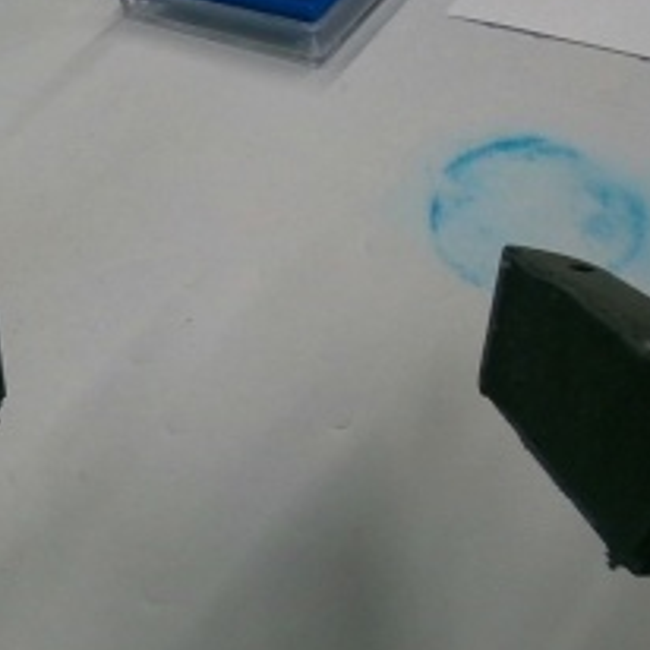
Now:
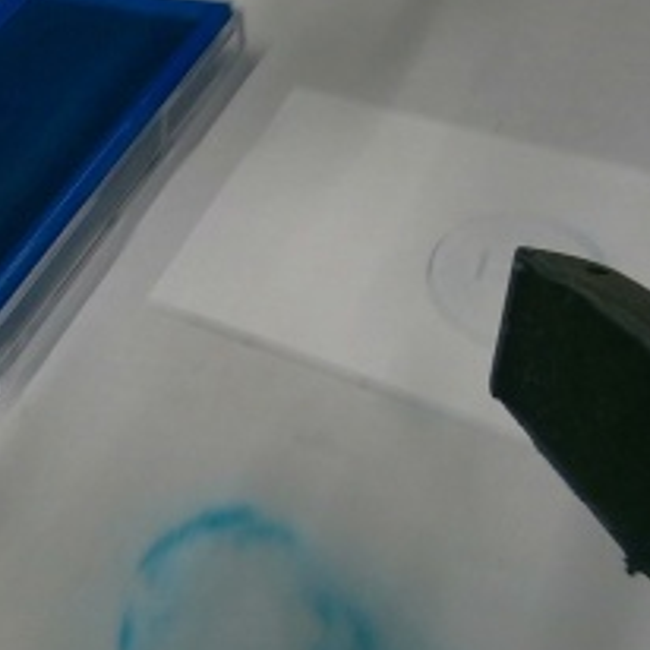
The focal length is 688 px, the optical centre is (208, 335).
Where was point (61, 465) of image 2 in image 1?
[377, 114]
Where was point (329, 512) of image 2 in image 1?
[610, 138]
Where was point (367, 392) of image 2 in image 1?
[647, 64]
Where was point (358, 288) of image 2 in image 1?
out of view
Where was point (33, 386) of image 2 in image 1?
[349, 69]
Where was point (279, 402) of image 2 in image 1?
[565, 73]
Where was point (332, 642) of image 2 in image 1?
[611, 212]
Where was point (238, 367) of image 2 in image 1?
[528, 52]
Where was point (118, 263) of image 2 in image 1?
out of view
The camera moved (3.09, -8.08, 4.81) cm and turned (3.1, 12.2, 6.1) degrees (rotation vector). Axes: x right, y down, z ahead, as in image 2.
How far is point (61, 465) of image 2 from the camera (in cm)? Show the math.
Match in image 1: (377, 114)
Lens distortion: small
With the camera's turn undone = (377, 114) rotated by (-3.1, -12.2, -6.1) degrees = (205, 151)
Disparity in y = 151 - 465 = -314 px
Pixels from centre = 151 - 335 = -184 px
Depth = (focal length * move down - pixels from centre * move ahead) / disparity = (688 * (-8.08) - (-184) * 4.81) / (-314) = (-5559.04 - (-885.04)) / (-314) = -4674 / (-314) = 14.9 cm
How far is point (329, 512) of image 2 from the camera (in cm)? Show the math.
Match in image 1: (610, 138)
Lens distortion: small
With the camera's turn undone = (610, 138) rotated by (-3.1, -12.2, -6.1) degrees = (411, 163)
Disparity in y = 163 - 512 = -349 px
Pixels from centre = 163 - 335 = -172 px
Depth = (focal length * move down - pixels from centre * move ahead) / disparity = (688 * (-8.08) - (-172) * 4.81) / (-349) = (-5559.04 - (-827.32)) / (-349) = -4731.72 / (-349) = 13.6 cm
